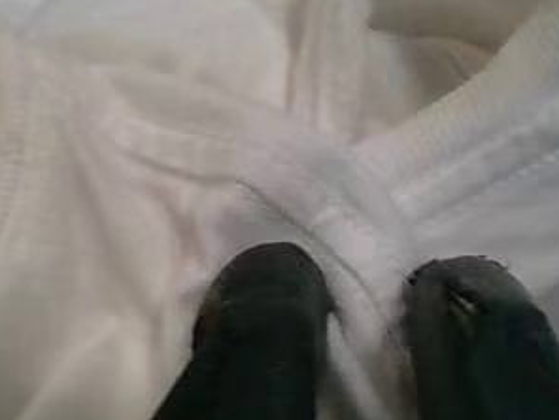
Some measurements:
Q1. Along the viewing direction, how far away is the white shirt located at (412, 55) (centimeters)? Number only.
A1. 12.4

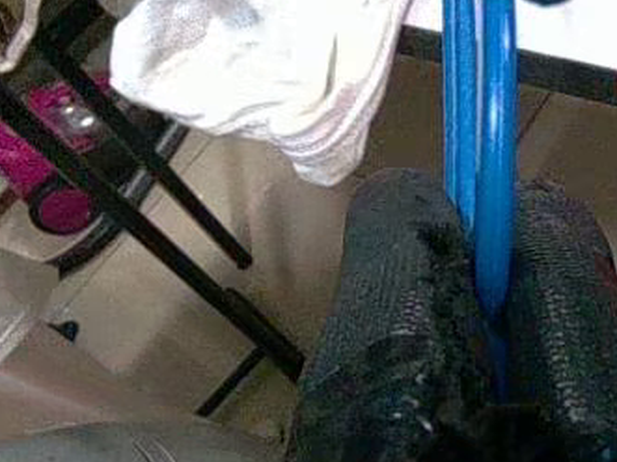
Q2. Along the viewing direction, how far away is point (526, 401) (centimeters)? Number only.
A2. 6.1

